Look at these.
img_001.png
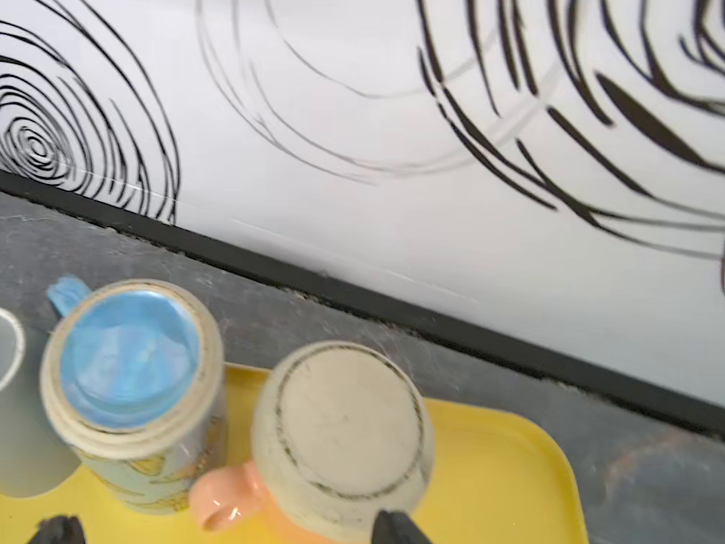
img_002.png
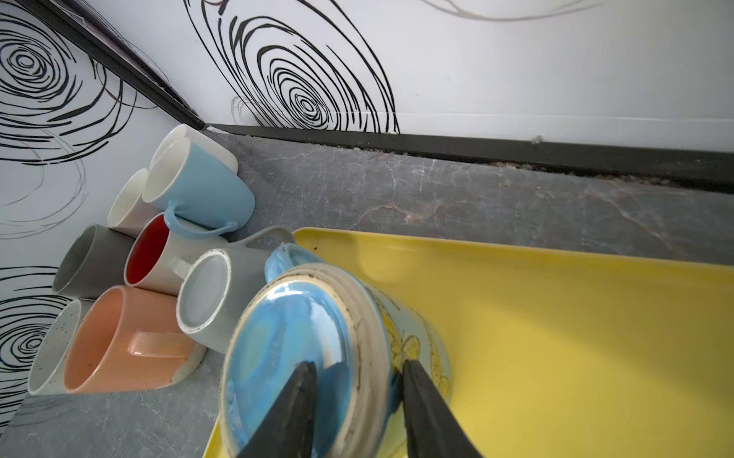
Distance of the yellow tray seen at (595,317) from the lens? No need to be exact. 146mm
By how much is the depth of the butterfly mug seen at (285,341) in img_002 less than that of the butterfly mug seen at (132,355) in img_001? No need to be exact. 99mm
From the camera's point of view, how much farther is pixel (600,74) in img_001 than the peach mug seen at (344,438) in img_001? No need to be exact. 51mm
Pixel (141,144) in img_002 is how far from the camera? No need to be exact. 586mm
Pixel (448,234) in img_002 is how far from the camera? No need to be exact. 210mm
